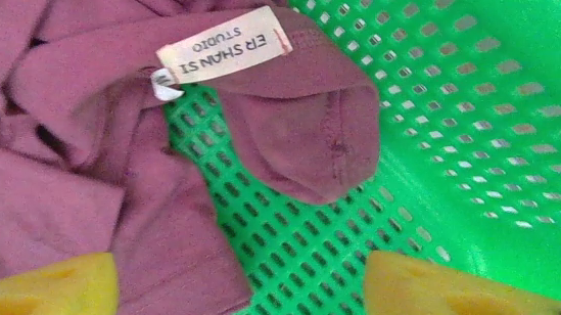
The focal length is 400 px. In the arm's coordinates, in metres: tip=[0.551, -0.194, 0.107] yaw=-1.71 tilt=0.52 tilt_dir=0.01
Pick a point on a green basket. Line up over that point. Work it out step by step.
Green basket: pixel (438, 72)
Spot straight below the gripper: (255, 213)
Error right in the picture: about 0.057 m
Error up in the picture: about 0.050 m
Picture right, in the arm's axes = (cos(yaw), sin(yaw)) = (cos(-1.71), sin(-1.71)) = (-0.139, -0.990)
Picture up, in the arm's axes = (-sin(yaw), cos(yaw)) = (0.990, -0.139)
Move = error right * picture right + error up * picture up = 0.057 * (-0.139, -0.990) + 0.050 * (0.990, -0.139) = (0.042, -0.063) m
Target = tip + move = (0.551, -0.194) + (0.042, -0.063) = (0.593, -0.257) m
Distance to move = sqrt(0.042^2 + (-0.063)^2) = 0.076 m
Lined up before moving (within 0.02 m)? 0.076 >= 0.02, so no
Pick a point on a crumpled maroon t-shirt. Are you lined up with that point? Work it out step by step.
Crumpled maroon t-shirt: pixel (30, 72)
Spot straight below the gripper: (255, 213)
Error right in the picture: about -0.073 m
Error up in the picture: about 0.054 m
Picture right, in the arm's axes = (cos(yaw), sin(yaw)) = (cos(-1.71), sin(-1.71)) = (-0.139, -0.990)
Picture up, in the arm's axes = (-sin(yaw), cos(yaw)) = (0.990, -0.139)
Move = error right * picture right + error up * picture up = -0.073 * (-0.139, -0.990) + 0.054 * (0.990, -0.139) = (0.064, 0.065) m
Target = tip + move = (0.551, -0.194) + (0.064, 0.065) = (0.615, -0.129) m
Distance to move = sqrt(0.064^2 + 0.065^2) = 0.091 m
Lined up (within 0.02 m)? 0.091 >= 0.02, so no
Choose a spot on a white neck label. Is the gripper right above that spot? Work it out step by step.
White neck label: pixel (224, 54)
Spot straight below the gripper: (255, 213)
Error right in the picture: about -0.007 m
Error up in the picture: about 0.059 m
Picture right, in the arm's axes = (cos(yaw), sin(yaw)) = (cos(-1.71), sin(-1.71)) = (-0.139, -0.990)
Picture up, in the arm's axes = (-sin(yaw), cos(yaw)) = (0.990, -0.139)
Move = error right * picture right + error up * picture up = -0.007 * (-0.139, -0.990) + 0.059 * (0.990, -0.139) = (0.059, -0.001) m
Target = tip + move = (0.551, -0.194) + (0.059, -0.001) = (0.610, -0.195) m
Distance to move = sqrt(0.059^2 + (-0.001)^2) = 0.059 m
Lined up (within 0.02 m)? 0.059 >= 0.02, so no
